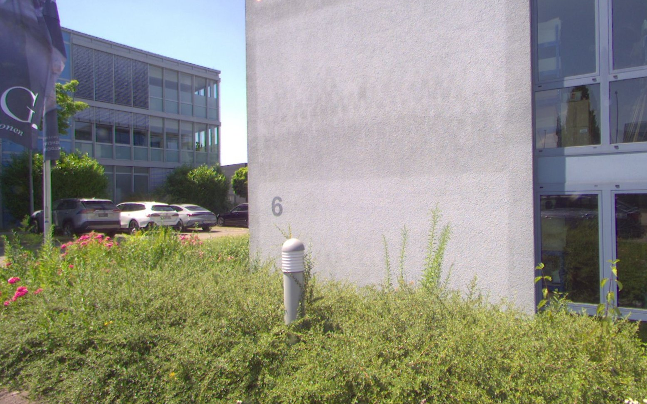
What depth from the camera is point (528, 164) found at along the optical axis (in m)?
5.94

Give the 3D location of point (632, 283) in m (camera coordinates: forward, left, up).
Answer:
(9.15, -7.28, -1.84)

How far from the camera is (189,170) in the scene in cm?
2922

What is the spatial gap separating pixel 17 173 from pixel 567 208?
2474 centimetres

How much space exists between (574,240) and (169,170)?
28.7 metres

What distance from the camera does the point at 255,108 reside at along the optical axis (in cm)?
893

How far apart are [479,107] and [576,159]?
5.22 feet

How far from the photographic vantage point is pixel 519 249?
6.01m

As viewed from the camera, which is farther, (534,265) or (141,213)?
(141,213)

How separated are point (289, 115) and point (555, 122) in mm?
4903

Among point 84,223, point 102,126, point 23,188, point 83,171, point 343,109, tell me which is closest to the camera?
point 343,109

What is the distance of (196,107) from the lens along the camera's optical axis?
33.2 metres

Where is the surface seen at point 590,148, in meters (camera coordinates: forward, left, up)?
(5.60, -3.83, 0.74)

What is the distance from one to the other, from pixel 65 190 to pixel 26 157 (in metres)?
2.36

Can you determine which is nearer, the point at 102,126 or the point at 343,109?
the point at 343,109

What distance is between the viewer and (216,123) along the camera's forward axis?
3439cm

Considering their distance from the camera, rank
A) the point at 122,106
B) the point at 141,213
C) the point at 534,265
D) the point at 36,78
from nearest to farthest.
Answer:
the point at 534,265
the point at 36,78
the point at 141,213
the point at 122,106

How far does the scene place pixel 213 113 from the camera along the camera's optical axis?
34.5 metres

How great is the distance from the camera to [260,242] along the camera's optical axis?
8.93 metres

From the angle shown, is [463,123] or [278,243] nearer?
[463,123]

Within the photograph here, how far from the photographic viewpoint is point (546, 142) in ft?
21.2

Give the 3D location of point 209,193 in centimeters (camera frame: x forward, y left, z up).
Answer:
(2920, 789, 55)

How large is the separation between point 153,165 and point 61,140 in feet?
76.7
